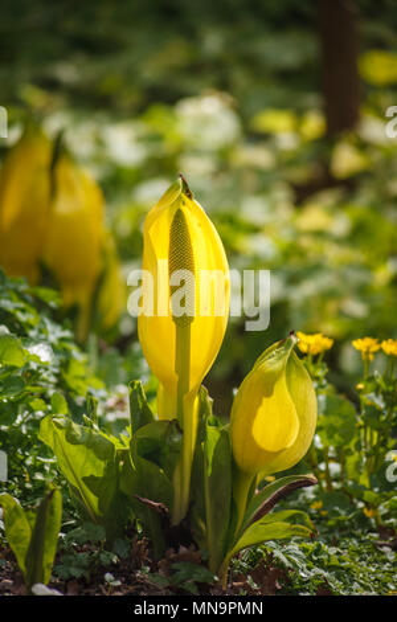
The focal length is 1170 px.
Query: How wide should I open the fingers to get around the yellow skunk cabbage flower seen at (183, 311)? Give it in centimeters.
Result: 7.5 cm
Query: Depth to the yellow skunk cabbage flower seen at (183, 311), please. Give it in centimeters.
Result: 99.7 cm
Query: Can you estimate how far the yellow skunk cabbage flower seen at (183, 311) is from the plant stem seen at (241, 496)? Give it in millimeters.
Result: 175 mm
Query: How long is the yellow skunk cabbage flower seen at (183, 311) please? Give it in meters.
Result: 0.292 m
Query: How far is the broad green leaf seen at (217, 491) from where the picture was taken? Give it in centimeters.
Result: 101.5 cm
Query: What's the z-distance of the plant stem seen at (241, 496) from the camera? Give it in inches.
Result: 40.6 in
